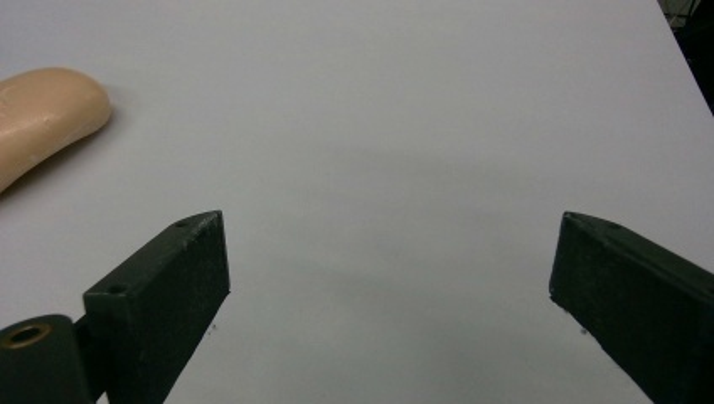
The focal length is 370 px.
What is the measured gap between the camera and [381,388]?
0.116 meters

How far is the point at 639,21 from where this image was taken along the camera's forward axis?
9.83 inches

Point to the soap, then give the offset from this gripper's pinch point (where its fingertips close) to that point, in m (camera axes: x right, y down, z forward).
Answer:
(42, 118), offset (-0.150, -0.046, 0.051)

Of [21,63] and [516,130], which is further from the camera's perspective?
[21,63]

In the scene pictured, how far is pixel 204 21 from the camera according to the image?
0.256 metres

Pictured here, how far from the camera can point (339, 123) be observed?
190 mm

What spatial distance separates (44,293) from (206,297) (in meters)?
0.100

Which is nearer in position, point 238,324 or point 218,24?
point 238,324

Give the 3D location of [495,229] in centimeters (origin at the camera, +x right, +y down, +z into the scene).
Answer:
(5.8, 1.1, 15.1)

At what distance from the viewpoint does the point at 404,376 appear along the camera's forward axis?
118 mm

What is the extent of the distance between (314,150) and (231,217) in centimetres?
5.1

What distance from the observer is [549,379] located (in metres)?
0.117

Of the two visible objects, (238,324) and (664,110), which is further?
(664,110)

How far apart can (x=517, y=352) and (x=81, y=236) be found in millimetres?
174

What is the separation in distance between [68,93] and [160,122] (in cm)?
4.0

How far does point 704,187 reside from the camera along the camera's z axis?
0.163 meters

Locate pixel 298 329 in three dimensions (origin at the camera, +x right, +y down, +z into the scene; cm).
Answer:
(-2.0, 4.4, 12.7)

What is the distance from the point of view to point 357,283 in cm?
13.7
